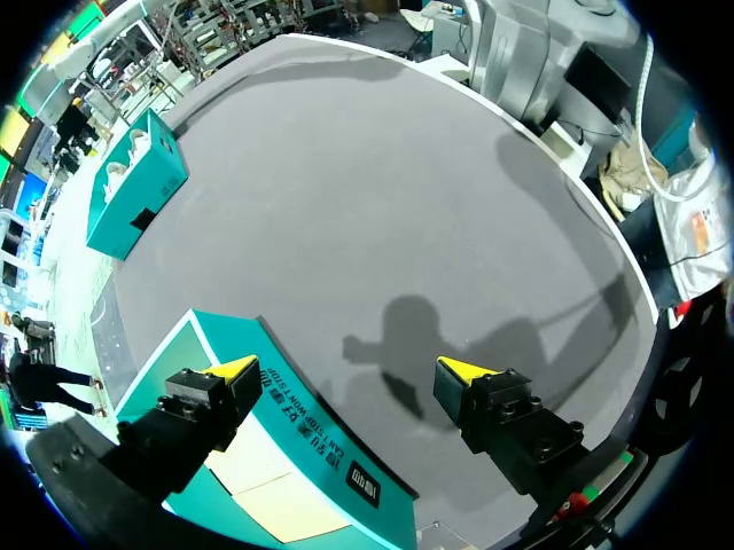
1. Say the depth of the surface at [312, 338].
Roughly 31.8cm.
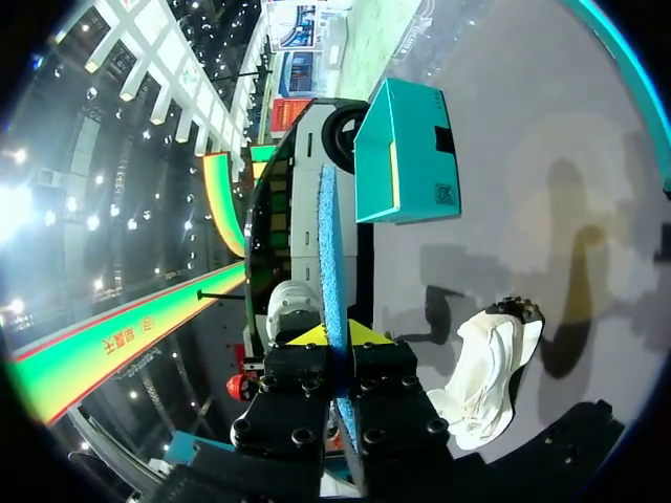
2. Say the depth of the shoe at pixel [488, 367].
Roughly 19.1cm.
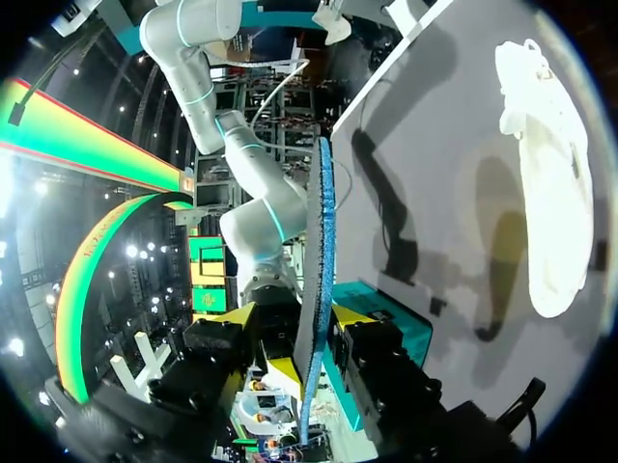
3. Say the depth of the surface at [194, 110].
Roughly 39.8cm.
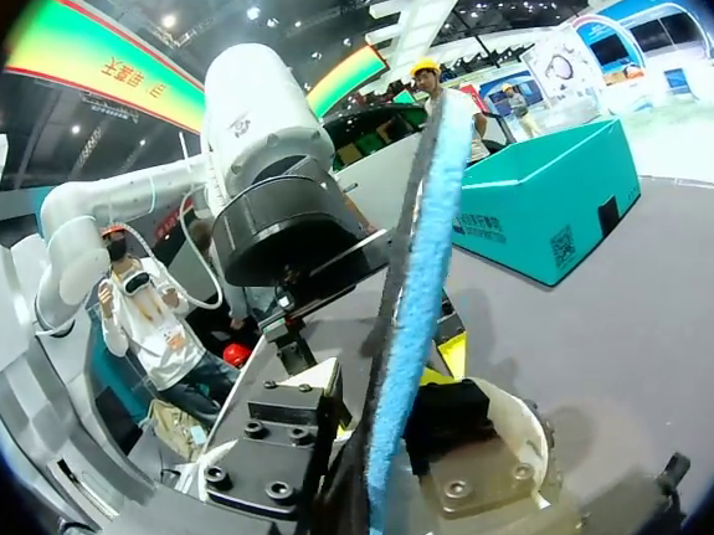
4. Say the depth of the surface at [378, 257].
Roughly 16.2cm.
